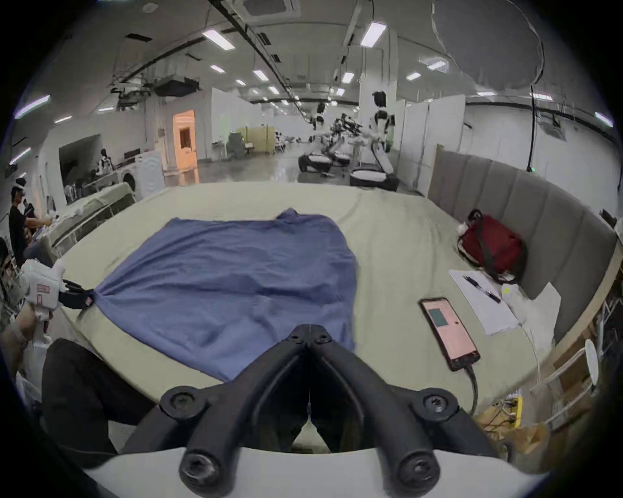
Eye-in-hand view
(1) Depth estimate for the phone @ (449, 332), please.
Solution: Around 0.255 m.
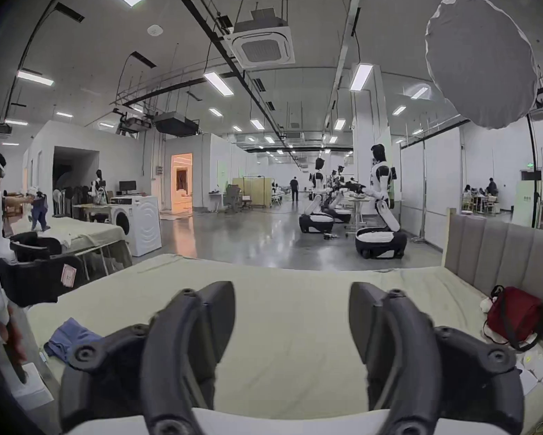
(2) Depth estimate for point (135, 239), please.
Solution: Around 2.352 m.
